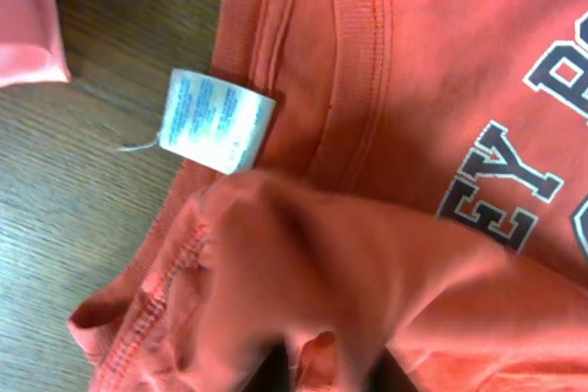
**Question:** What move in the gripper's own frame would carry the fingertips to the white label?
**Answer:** Looks like 4.2 centimetres left, 4.1 centimetres up and 7.3 centimetres forward.

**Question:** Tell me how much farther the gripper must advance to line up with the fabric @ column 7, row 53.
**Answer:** Looks like 5.0 centimetres.

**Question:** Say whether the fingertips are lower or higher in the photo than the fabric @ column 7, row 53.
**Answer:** In the photo, the fingertips appear lower than the fabric @ column 7, row 53.

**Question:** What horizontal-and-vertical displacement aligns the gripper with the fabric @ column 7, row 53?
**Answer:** The move is 9.4 centimetres left and 6.6 centimetres up.

